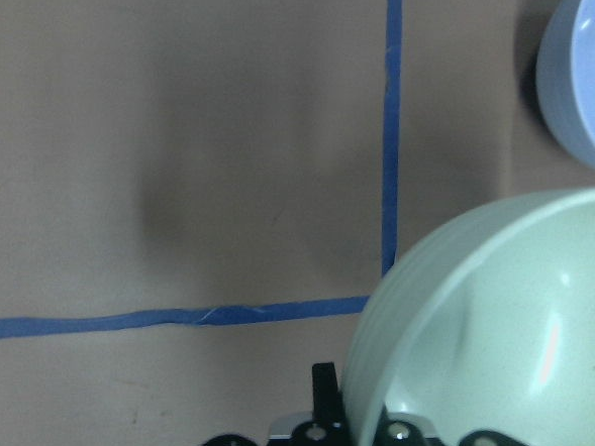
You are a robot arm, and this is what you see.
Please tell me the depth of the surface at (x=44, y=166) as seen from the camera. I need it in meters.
It's 0.231 m away.
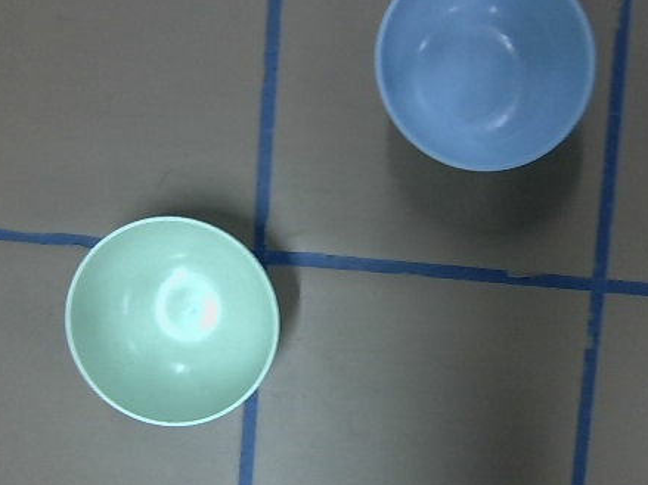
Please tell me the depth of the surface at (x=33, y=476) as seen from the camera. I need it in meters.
It's 0.447 m away.
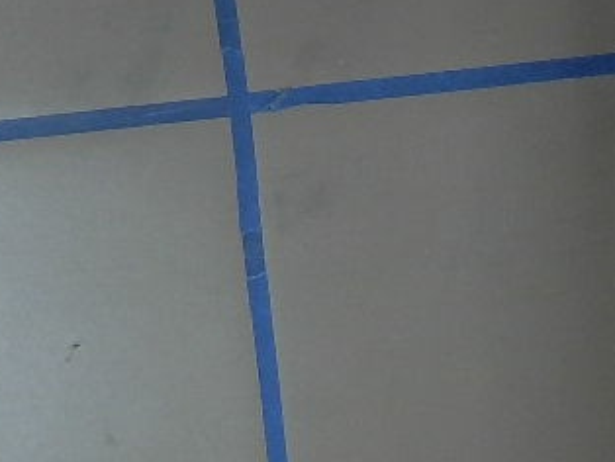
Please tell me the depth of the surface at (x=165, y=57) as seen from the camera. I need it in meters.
It's 0.429 m away.
